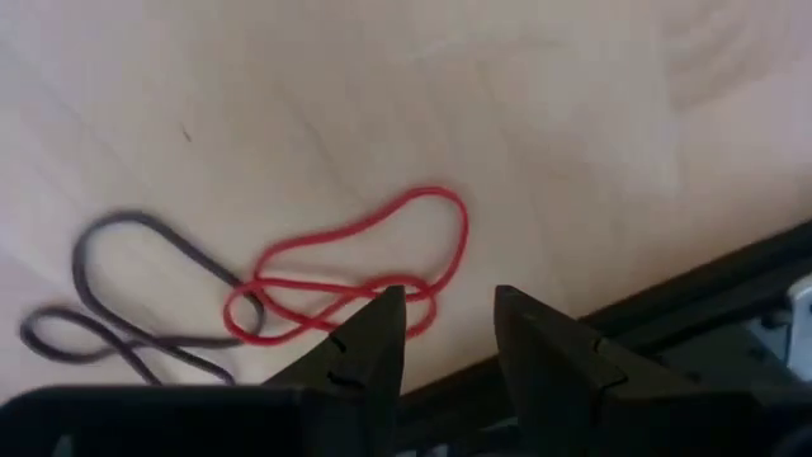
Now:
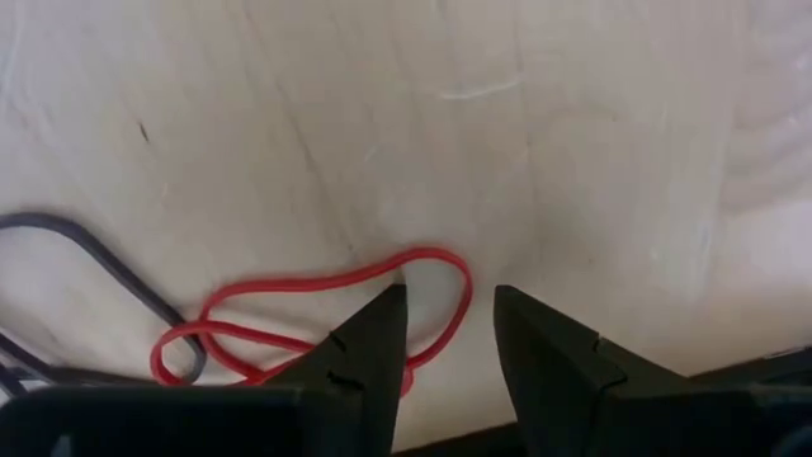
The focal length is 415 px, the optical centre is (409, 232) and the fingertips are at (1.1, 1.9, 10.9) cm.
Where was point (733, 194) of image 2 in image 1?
[684, 90]
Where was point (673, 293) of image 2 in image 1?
[653, 191]
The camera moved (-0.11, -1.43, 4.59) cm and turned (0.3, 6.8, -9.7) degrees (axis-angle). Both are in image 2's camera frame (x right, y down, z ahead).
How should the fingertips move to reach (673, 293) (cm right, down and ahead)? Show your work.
In image 1: (653, 191)
Lens distortion: small
With the camera's turn undone = (653, 191) rotated by (-0.3, -6.8, 9.7) degrees = (594, 231)
Disparity in x = 594 - 673 = -79 px
Pixels from centre = 594 - 409 = 185 px
Depth = (focal length * move right - pixels from centre * move ahead) / disparity = (415 * (-0.11) - 185 * 4.59) / (-79) = (-45.65 - 849.15) / (-79) = -894.8 / (-79) = 11.3 cm
Right of the camera = (x - centre x) * depth / focal length = (673 - 409) * 11.3 / 415 = 7.2 cm
Down from the camera = (y - centre y) * depth / focal length = (293 - 232) * 11.3 / 415 = 1.7 cm
Offset = (right, down, depth) - fingertips = (7.2, 1.7, 11.3) - (1.1, 1.9, 10.9) = (6.1, -0.2, 0.4) cm
Between the fingers? no
